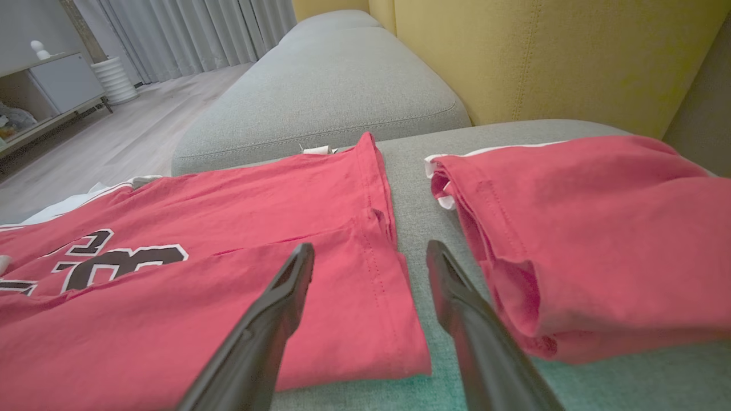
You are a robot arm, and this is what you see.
- how much deeper in the frame is the surface at (302, 36) than the surface at (321, 202)
I need it in millimeters.
- By about 1006mm.
- Which lies at the greater depth: the surface at (591, 252) or the surface at (454, 91)?
- It's the surface at (454, 91).
- how far is the surface at (591, 252) from the surface at (302, 36) in real life
I need it in millimeters.
- Close to 1446mm.
- The surface at (348, 380) and the surface at (254, 190): how much farther off is the second one? I need it in millimeters.
- Close to 122mm.
- Tell me how far into the scene the surface at (248, 190) sits, measured from the camera. I need it in millimeters.
- I'd estimate 239mm.
- I need the actual distance from the surface at (454, 91) to the surface at (348, 380), not the on-screen one. I need it in millimeters.
- The distance is about 593mm.
- What's the distance between the surface at (254, 190) and the surface at (248, 190)? I need it in millimeters.
- Around 5mm, point to point.
